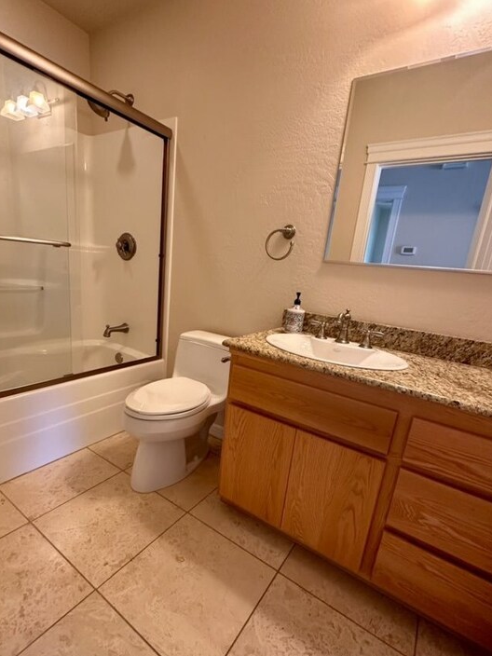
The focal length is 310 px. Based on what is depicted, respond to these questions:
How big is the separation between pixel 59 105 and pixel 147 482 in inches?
87.3

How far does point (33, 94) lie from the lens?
71.0 inches

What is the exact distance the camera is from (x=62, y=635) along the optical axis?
804 millimetres

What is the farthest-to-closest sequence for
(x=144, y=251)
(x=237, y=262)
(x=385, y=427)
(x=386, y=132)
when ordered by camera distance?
(x=144, y=251) → (x=237, y=262) → (x=386, y=132) → (x=385, y=427)

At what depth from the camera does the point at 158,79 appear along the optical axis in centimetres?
192

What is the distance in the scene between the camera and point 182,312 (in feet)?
6.58

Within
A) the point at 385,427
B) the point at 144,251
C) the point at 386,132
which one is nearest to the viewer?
the point at 385,427

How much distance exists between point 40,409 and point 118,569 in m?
0.83

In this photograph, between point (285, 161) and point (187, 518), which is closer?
point (187, 518)

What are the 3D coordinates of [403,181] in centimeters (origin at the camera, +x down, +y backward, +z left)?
(-57, -133, -62)

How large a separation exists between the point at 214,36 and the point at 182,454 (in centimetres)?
212

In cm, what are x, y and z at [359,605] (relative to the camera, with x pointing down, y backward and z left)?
(95, -102, -38)

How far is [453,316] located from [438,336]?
94 millimetres

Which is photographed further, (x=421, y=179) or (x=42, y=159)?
(x=42, y=159)

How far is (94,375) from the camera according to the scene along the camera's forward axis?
1702 millimetres

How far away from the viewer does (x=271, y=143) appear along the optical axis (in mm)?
1594

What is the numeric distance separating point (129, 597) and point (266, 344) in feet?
3.18

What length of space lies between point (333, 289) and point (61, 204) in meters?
1.85

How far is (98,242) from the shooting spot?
2.20 metres

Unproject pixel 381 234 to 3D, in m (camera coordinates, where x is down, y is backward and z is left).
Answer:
(-0.38, -1.37, -0.56)

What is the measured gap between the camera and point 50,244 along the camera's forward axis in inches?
79.7

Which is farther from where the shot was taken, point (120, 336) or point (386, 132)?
point (120, 336)

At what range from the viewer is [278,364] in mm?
1098
